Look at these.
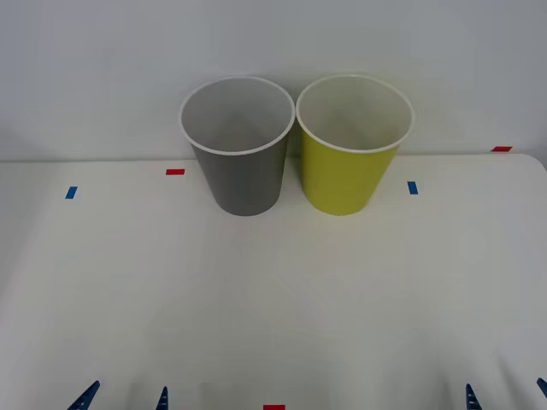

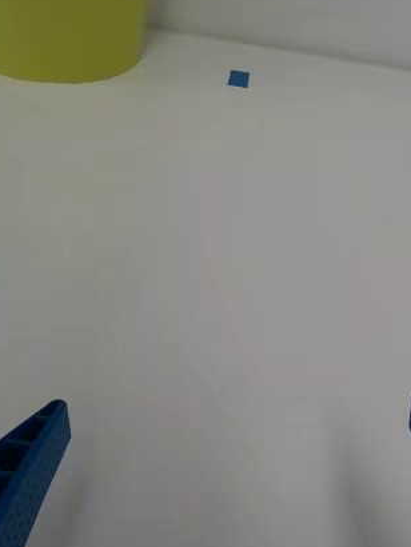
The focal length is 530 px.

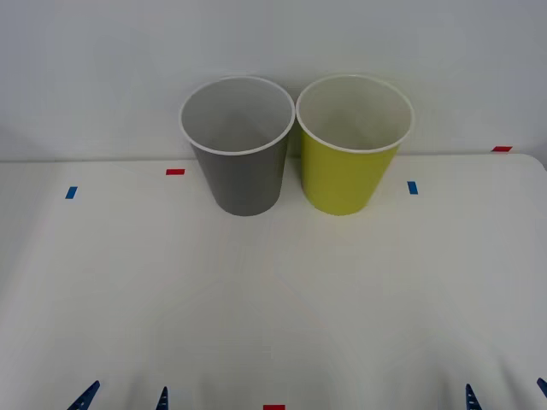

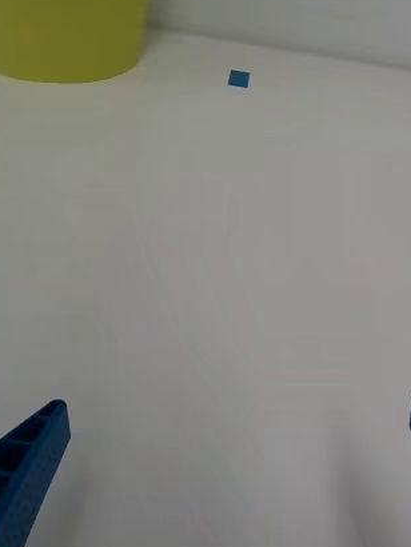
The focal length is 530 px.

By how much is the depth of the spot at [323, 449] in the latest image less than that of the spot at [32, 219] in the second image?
9.1 centimetres
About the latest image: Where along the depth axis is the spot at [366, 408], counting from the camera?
23.3 centimetres
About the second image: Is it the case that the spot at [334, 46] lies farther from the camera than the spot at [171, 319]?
yes
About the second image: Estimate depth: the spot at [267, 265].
29.9 centimetres
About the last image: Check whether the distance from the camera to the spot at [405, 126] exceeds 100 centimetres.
no
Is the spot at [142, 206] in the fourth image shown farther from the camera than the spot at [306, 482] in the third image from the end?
yes
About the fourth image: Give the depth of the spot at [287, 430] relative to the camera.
22.1 centimetres
